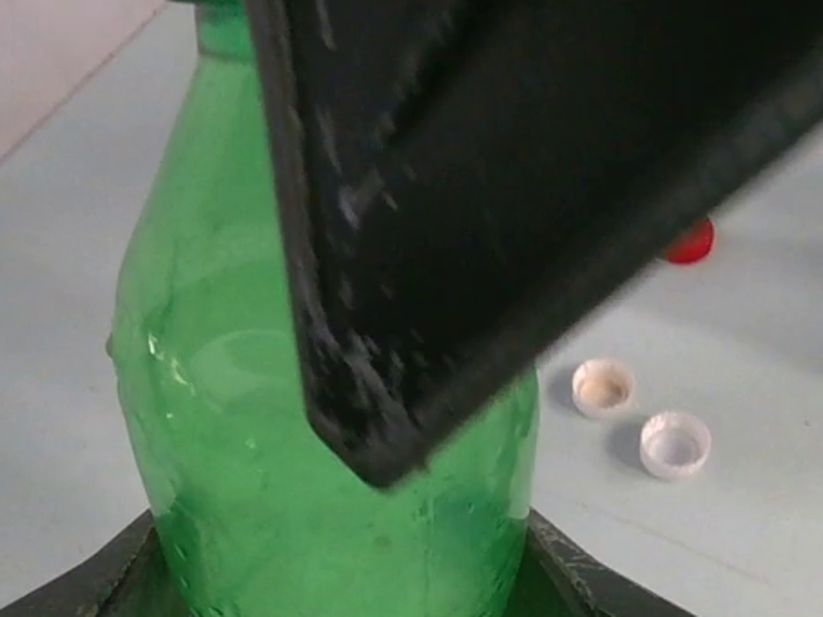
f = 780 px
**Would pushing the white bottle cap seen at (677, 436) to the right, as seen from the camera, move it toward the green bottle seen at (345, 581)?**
no

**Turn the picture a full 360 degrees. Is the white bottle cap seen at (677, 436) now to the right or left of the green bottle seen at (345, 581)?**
right

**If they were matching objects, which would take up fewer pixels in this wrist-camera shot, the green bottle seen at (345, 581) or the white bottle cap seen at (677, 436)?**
the white bottle cap

